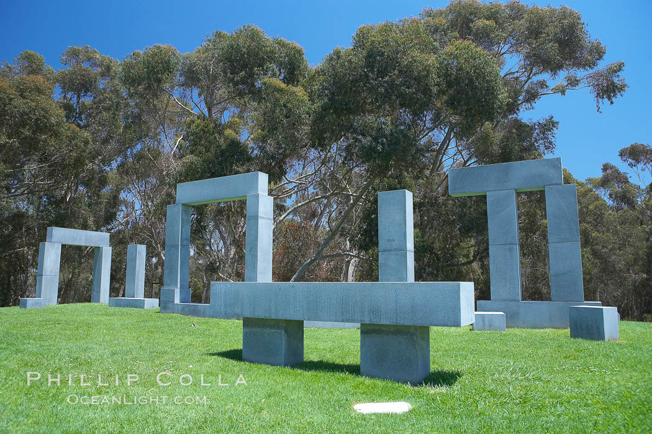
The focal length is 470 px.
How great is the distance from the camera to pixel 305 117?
19.7m

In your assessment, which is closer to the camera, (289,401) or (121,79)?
(289,401)

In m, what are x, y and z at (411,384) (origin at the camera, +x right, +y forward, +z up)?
(1.19, 6.48, -2.32)

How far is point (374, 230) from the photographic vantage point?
66.5 feet

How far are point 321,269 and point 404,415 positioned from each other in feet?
73.3

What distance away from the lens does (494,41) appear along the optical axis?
21.7 m

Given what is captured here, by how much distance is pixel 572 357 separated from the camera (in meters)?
7.79

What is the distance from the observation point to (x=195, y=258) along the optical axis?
1296 inches

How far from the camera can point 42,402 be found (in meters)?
5.13

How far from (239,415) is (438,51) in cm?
1804

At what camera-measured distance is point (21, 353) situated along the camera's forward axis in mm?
7578

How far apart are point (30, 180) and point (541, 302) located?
25651 millimetres

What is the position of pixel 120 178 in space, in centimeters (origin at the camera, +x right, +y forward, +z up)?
(-1255, 2847, 237)

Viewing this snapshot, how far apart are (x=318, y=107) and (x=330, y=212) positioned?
7669mm

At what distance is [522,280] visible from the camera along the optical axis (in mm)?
25672

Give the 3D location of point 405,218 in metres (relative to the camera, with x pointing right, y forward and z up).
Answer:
(1.39, 8.19, -0.03)

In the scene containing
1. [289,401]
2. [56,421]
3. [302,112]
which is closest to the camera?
[56,421]

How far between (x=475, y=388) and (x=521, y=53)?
20.5 metres

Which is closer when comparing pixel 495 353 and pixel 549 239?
pixel 495 353

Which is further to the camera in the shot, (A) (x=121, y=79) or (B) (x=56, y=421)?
(A) (x=121, y=79)

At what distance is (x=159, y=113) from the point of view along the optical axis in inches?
1028

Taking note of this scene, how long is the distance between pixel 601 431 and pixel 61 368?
6.79 m

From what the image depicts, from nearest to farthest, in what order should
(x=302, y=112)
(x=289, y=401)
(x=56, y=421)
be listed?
(x=56, y=421)
(x=289, y=401)
(x=302, y=112)
